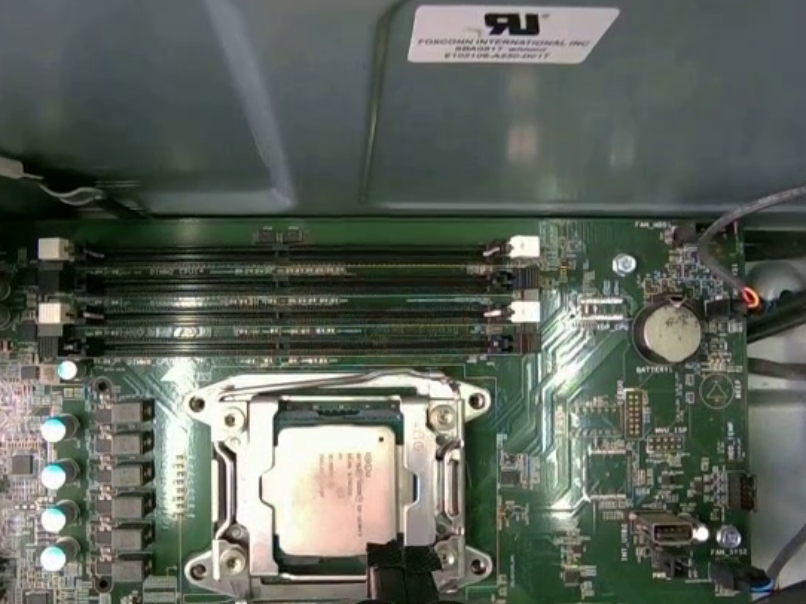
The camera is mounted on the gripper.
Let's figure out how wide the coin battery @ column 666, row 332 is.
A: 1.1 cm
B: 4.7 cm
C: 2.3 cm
C
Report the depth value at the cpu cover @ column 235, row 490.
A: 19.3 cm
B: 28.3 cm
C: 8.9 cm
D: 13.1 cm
A
